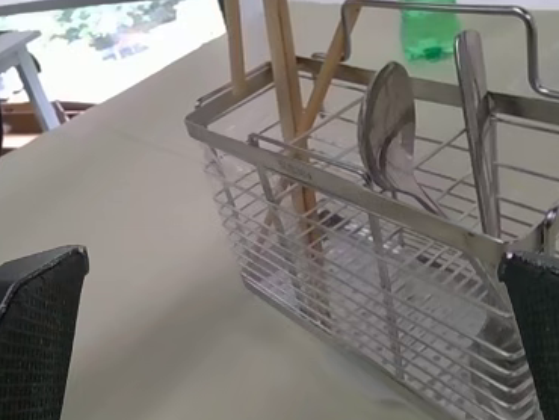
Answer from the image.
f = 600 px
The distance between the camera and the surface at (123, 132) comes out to 27.5 in.
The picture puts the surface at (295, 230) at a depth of 13.2 in.
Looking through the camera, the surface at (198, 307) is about 16.3 in away.
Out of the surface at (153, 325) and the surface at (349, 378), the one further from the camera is the surface at (153, 325).
